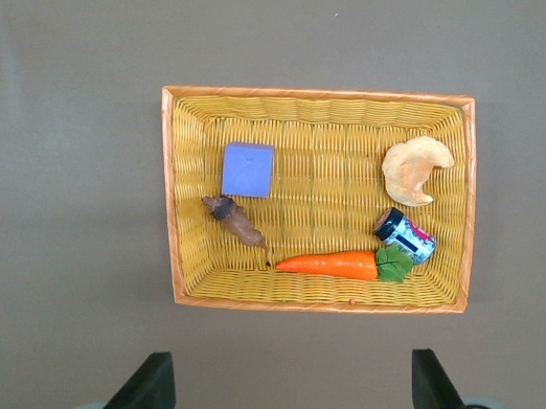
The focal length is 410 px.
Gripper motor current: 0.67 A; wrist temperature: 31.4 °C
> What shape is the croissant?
It is curved like a crescent.
> How much more must the gripper move forward for its fingers to be level with the yellow tray seen at [319, 92]?
13.6 inches.
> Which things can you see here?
There is a woven basket holding a blue block, a croissant, a carrot, a small jar or can with a dark end, and a brown toy animal that looks like a mouse or rat.
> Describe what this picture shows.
A rectangular wicker basket with a few toy-like items in it sits on a plain grey surface, with two dark gripper fingers at the bottom edge of the view.
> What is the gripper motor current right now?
It is 0.67 A.
